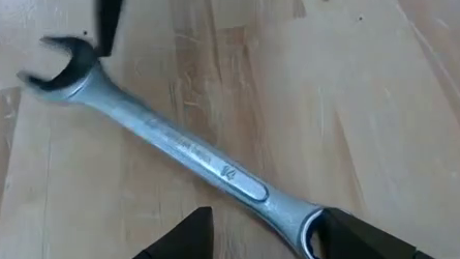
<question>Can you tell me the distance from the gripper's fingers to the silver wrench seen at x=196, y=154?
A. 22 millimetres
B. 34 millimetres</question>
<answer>B.</answer>
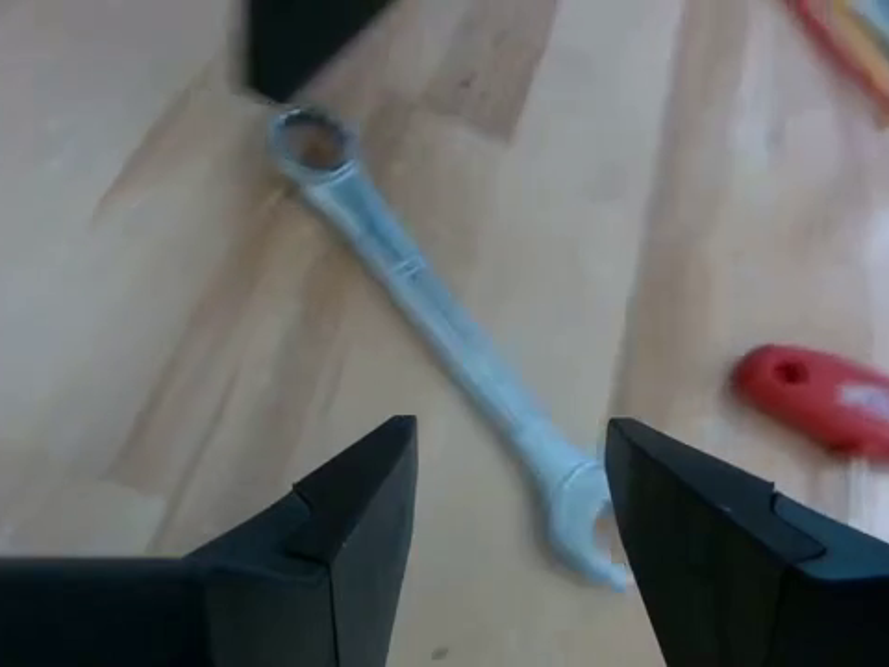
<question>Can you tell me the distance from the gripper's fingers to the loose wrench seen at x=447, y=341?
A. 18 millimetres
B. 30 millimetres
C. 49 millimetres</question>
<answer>C.</answer>
